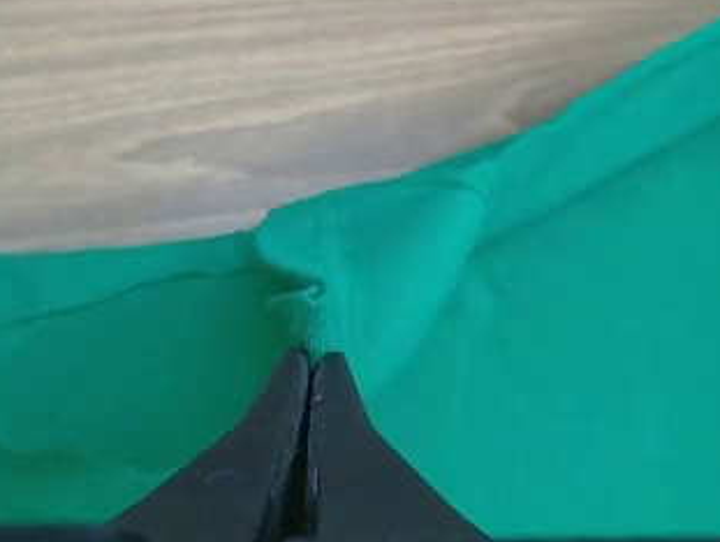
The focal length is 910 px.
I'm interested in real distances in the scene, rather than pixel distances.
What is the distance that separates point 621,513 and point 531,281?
0.11 meters

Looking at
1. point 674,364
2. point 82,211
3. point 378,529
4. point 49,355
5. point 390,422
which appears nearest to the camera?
point 378,529

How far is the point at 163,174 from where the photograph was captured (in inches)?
13.80

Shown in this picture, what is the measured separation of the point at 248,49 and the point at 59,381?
16.3cm

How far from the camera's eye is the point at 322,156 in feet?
1.27

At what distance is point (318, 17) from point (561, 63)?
138 millimetres

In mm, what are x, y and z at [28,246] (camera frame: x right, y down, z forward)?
(-117, -9, 319)

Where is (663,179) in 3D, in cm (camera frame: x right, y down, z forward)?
(15.9, -4.8, 47.5)

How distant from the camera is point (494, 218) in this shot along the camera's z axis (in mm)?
407

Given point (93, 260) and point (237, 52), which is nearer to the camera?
point (93, 260)

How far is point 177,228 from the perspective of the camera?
34.7 cm

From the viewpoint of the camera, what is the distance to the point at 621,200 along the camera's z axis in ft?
1.50

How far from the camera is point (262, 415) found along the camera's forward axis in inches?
4.43

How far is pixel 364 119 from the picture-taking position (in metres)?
0.40

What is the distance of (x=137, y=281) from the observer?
32.5 centimetres

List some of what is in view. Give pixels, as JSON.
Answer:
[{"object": "t-shirt", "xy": [371, 269]}]

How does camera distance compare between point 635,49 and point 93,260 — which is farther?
point 635,49

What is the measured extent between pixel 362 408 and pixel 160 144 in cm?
25.8
